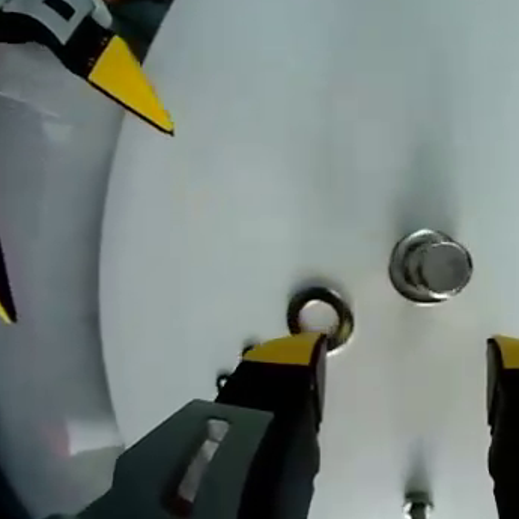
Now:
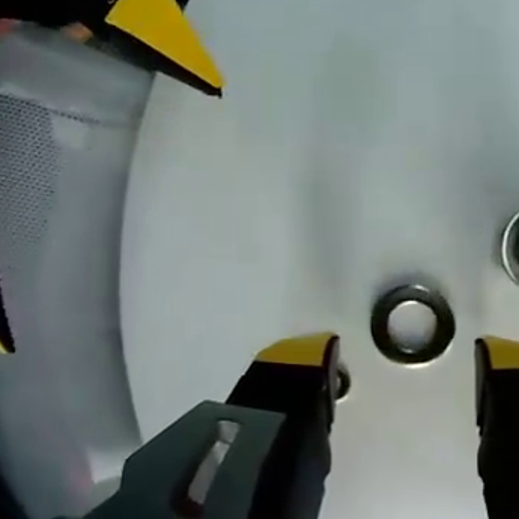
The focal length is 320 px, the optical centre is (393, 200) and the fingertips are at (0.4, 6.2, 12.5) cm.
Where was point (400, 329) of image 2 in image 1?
[310, 323]
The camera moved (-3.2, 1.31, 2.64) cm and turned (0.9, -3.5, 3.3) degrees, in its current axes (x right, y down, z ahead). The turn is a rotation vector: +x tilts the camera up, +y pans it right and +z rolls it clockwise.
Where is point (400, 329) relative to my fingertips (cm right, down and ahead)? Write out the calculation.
In image 1: (310, 323)
Lens distortion: too large to triangulate
Depth by eye ≈ 12.6 cm
Right of the camera ≈ 0.3 cm
Down from the camera ≈ 5.4 cm
Offset = (right, down, depth) − fingertips = (0.3, 5.4, 12.6) − (0.4, 6.2, 12.5) = (-0.1, -0.8, 0.1) cm
Is that point where the fingertips would close? yes
